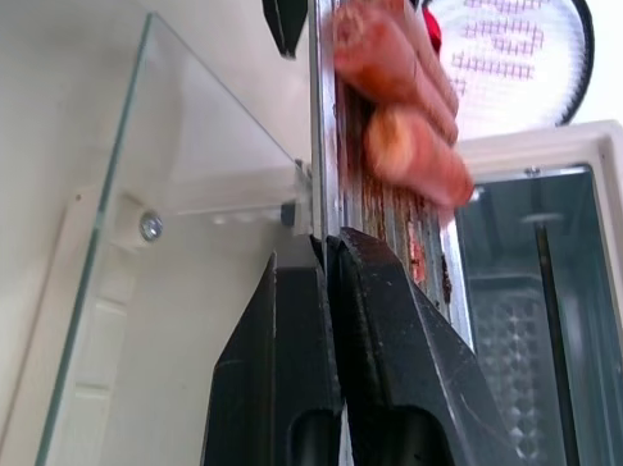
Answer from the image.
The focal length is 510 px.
Is the spot at pixel (589,202) nearer to the camera than the spot at pixel (440,186), or the other way round?
The spot at pixel (440,186).
Camera distance of the spot at pixel (249,82)?
Around 0.328m.
What is the Euclidean distance between the spot at pixel (48,462) and the spot at pixel (589,202)?
Around 0.258m.
Can you tell me whether the spot at pixel (404,24) or the spot at pixel (578,69) is closer to the camera?
The spot at pixel (404,24).
Compare the spot at pixel (114,316) with the spot at pixel (48,462): which one is closer to the camera?
The spot at pixel (48,462).
What's the 3D distance the spot at pixel (578,69) to the spot at pixel (404,24)?
Around 0.585m.
